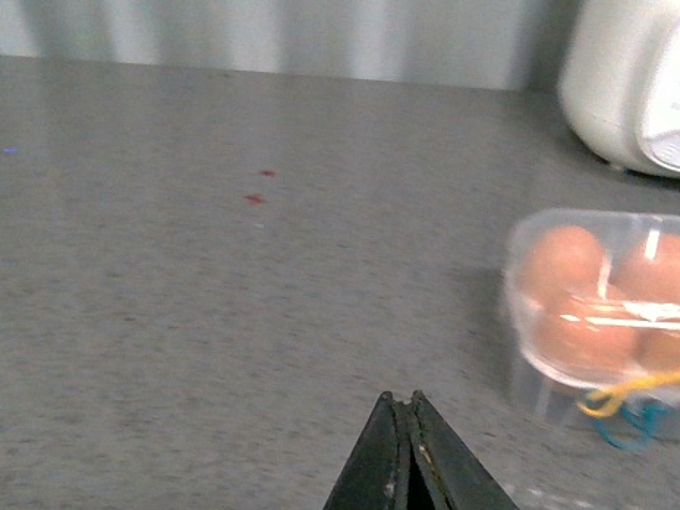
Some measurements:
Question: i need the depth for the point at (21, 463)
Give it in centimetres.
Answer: That's 22.9 centimetres.

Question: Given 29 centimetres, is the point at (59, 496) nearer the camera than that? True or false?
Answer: True.

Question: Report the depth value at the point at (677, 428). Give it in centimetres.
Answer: Its depth is about 25.0 centimetres.

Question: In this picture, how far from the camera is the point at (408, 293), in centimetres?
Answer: It's roughly 34.4 centimetres from the lens.

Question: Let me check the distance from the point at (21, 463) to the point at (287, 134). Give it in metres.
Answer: 0.394 metres or so.

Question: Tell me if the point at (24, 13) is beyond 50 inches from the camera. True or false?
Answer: False.

